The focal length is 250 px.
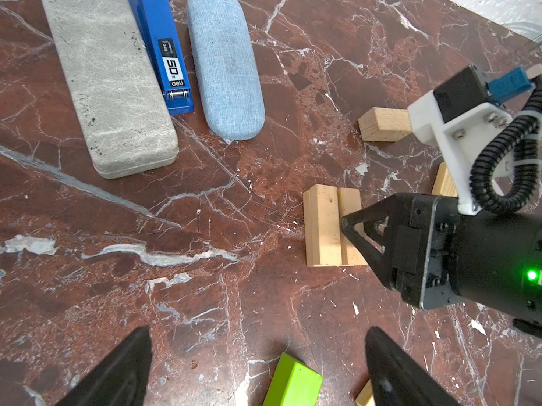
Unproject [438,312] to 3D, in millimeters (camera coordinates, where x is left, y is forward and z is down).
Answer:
(-205, 313, 126)

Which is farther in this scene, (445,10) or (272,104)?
(445,10)

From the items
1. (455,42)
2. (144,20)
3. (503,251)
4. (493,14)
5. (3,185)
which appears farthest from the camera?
(493,14)

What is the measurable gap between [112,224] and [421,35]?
0.546 metres

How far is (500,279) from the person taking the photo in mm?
140

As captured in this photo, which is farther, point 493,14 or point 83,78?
point 493,14

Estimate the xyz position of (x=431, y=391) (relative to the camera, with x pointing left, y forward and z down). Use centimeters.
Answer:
(-4.1, 6.6, 4.5)

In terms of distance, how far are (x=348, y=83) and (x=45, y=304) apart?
39.5cm

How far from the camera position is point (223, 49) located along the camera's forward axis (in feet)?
0.788

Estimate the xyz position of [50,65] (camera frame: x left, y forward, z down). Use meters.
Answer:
(0.199, 0.214, -0.116)

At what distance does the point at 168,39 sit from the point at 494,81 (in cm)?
24.8

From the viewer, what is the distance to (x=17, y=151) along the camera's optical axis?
0.192 m

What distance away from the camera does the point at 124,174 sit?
0.211 m

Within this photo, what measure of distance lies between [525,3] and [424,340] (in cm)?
71.4

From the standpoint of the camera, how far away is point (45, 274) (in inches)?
7.15

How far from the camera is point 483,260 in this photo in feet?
0.479

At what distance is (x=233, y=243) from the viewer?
0.240 metres

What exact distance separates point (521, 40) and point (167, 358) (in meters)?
0.886

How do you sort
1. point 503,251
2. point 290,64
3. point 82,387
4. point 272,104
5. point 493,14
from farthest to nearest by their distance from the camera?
point 493,14
point 290,64
point 272,104
point 503,251
point 82,387

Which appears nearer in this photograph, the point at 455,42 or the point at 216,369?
the point at 216,369

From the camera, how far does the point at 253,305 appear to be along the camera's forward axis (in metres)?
0.234

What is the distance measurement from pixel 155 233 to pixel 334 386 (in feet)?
0.721

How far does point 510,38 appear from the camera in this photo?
56.6 centimetres
